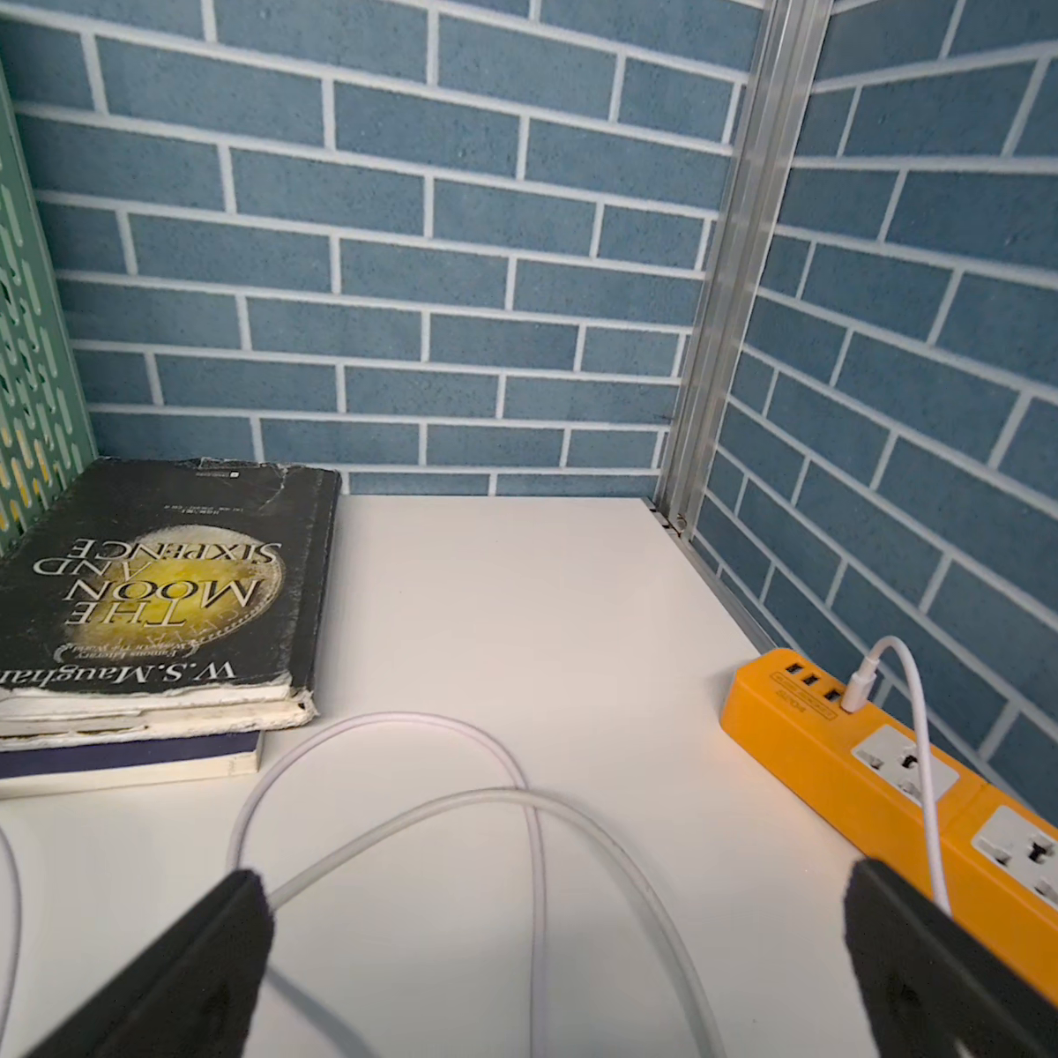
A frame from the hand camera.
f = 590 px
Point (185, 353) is 9.1 cm above the table.
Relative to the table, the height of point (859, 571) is 4.9 cm.
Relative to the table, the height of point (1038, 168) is 25.9 cm.
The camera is 21.5 cm above the table.
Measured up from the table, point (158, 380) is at 7.2 cm.
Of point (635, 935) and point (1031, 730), point (1031, 730) is higher.
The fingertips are 12.6 cm off the table.
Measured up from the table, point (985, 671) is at 5.2 cm.
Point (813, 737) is 3.3 cm above the table.
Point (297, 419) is 5.1 cm above the table.
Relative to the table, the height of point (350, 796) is 0.0 cm.
